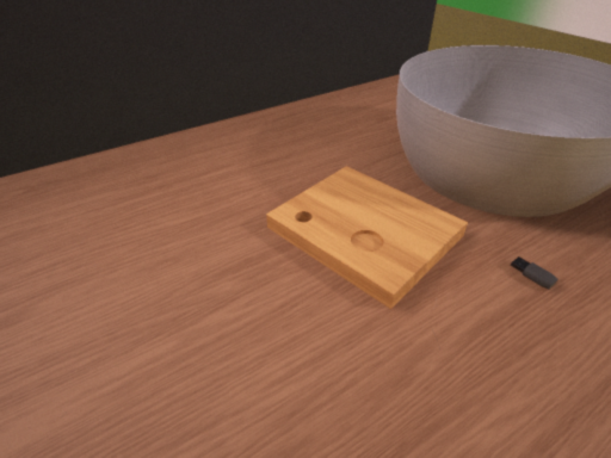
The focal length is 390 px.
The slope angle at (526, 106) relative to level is 69°.
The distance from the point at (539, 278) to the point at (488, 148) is 11.8 centimeters.
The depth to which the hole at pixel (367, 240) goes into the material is 0.5 centimeters.
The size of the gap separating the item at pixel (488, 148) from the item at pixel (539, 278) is 5.7 centimeters.
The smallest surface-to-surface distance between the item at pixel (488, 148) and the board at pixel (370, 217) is 3.2 centimeters.
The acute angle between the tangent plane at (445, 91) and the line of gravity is 15°.
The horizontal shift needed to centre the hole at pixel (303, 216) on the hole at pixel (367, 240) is 6.7 centimeters.
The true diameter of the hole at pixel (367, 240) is 2.9 centimeters.
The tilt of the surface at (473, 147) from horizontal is 87°.
